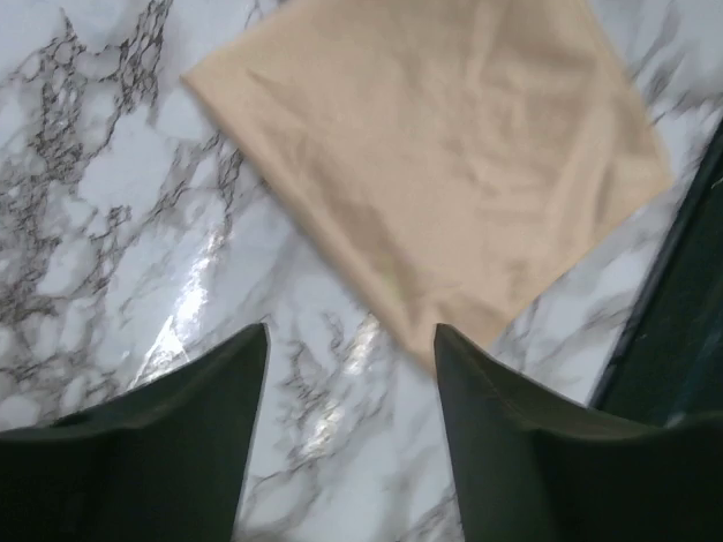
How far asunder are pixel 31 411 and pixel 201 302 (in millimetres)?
115

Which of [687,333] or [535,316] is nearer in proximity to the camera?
[535,316]

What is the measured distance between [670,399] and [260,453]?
0.322 metres

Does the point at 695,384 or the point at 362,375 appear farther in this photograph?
the point at 695,384

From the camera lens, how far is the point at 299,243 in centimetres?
28.6

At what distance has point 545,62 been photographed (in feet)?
1.005

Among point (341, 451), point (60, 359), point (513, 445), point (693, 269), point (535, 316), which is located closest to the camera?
point (513, 445)

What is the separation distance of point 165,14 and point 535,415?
28.8cm

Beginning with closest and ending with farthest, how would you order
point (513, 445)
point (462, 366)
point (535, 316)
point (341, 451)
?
point (513, 445) → point (462, 366) → point (341, 451) → point (535, 316)

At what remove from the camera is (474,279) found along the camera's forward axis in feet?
1.023

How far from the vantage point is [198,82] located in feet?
0.869

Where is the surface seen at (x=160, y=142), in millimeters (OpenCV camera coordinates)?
(-117, -75, 264)

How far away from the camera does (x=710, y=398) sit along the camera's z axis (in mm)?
363

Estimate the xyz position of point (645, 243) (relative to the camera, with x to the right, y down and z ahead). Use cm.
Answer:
(21.6, -2.1, 33.9)

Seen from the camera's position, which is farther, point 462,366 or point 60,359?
point 60,359

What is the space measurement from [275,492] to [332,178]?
0.211 m

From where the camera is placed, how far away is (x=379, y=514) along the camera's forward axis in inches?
12.43

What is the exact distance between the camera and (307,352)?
294 millimetres

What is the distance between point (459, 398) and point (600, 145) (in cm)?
28.8

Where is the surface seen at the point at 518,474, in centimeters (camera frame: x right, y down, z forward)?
(2.3, 2.9, 6.4)

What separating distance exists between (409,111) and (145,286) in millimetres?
196

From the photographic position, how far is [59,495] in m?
0.054

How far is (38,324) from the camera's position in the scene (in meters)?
0.260
